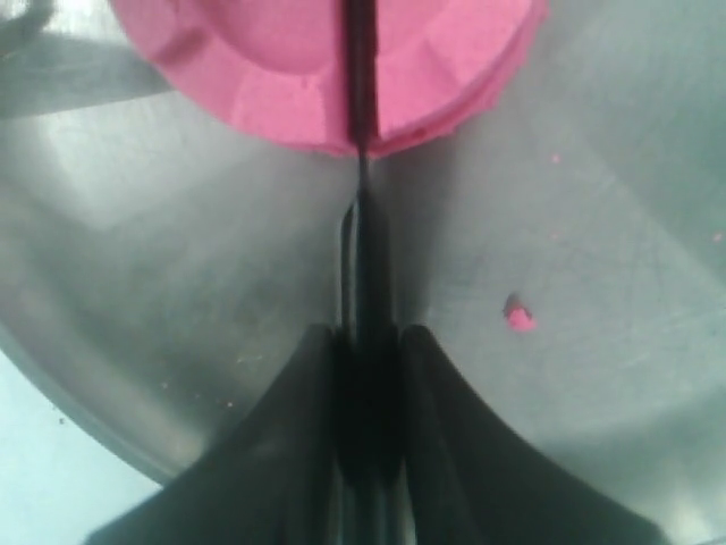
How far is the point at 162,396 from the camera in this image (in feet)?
0.427

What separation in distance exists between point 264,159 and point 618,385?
9.0 centimetres

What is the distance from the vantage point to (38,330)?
0.125m

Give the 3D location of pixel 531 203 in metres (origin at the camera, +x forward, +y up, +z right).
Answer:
(0.114, 0.009, 0.035)

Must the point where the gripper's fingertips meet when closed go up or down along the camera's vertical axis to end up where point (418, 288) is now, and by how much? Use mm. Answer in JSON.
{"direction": "up", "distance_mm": 24}

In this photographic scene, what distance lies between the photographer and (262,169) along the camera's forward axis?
120 mm

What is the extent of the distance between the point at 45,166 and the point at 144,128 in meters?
0.023

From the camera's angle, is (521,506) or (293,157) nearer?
(521,506)

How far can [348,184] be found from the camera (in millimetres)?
119

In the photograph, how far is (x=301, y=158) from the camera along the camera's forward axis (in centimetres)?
11.8

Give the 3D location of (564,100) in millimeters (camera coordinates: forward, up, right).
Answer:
(109, 28, 39)

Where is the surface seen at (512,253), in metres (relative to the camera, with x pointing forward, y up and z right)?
(0.117, -0.002, 0.031)

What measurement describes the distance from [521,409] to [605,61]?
0.074 metres

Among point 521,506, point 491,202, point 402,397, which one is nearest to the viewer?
point 521,506

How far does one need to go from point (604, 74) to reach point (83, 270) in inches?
4.58

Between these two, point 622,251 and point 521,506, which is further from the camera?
point 622,251

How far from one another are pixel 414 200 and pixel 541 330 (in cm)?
3.9

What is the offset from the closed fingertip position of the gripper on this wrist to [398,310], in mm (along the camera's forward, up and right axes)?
(3, 20, 7)

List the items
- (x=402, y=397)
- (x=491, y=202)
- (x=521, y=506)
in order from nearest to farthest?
(x=521, y=506) → (x=402, y=397) → (x=491, y=202)

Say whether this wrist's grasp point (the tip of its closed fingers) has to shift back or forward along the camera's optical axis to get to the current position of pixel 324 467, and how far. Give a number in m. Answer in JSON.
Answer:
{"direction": "back", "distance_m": 0.048}

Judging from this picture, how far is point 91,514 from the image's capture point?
0.154 m

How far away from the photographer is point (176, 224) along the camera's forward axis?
0.405ft

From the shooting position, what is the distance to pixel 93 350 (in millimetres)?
128

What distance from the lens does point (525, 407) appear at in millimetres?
124

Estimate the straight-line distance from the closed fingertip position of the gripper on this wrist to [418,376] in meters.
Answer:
0.029

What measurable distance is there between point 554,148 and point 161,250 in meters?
0.086
